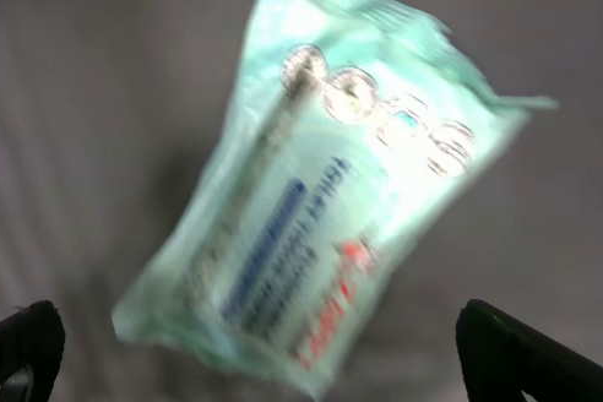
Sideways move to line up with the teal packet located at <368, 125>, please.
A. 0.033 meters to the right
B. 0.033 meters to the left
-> A.
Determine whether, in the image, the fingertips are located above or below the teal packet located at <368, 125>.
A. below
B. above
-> A.
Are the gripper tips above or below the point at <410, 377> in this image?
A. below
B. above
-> B.
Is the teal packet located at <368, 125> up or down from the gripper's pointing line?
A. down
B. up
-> B.
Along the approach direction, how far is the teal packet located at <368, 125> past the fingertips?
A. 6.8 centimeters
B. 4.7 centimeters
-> B.
